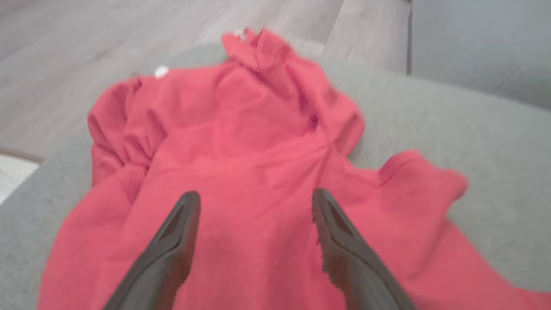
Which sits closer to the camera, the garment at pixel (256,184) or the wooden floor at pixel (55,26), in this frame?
garment

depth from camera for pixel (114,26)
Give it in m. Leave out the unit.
1.113

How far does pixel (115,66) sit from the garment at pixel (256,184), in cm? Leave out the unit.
100.0

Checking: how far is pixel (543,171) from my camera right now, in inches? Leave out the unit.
8.0

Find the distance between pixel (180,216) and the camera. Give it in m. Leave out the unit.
0.088

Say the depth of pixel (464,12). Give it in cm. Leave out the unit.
61.9

